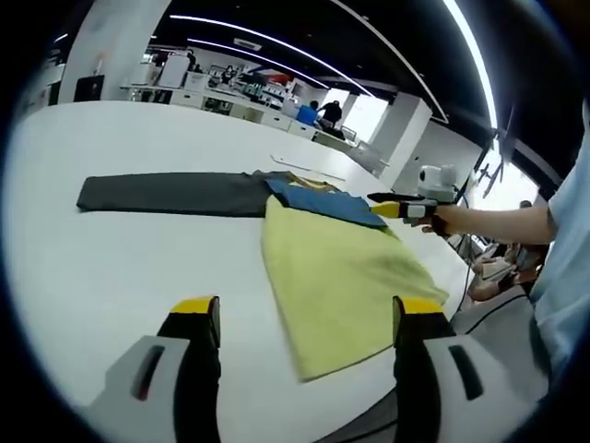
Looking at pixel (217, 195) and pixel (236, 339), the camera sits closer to pixel (236, 339).
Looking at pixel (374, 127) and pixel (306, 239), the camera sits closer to pixel (306, 239).
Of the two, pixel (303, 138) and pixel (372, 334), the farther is pixel (303, 138).
